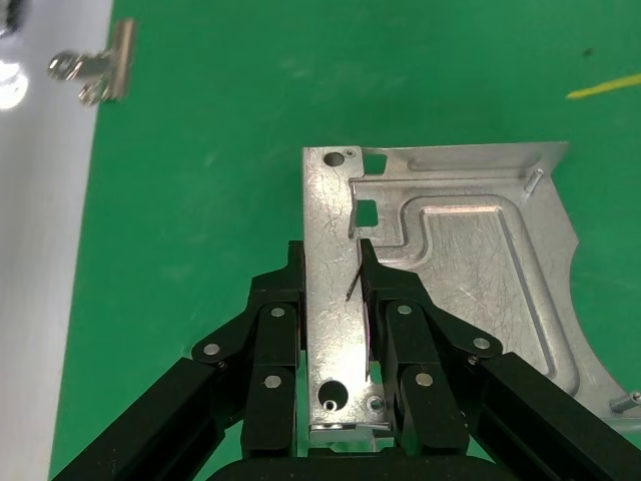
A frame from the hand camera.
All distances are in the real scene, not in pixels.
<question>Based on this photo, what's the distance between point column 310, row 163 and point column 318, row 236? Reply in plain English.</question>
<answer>Roughly 1.4 in in a straight line.</answer>
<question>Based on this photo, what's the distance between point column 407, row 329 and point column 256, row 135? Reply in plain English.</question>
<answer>Roughly 7.7 in in a straight line.</answer>
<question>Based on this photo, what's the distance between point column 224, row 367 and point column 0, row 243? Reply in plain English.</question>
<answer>Roughly 10.8 in in a straight line.</answer>
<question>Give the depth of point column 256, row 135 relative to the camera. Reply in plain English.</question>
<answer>Roughly 10.9 in.</answer>
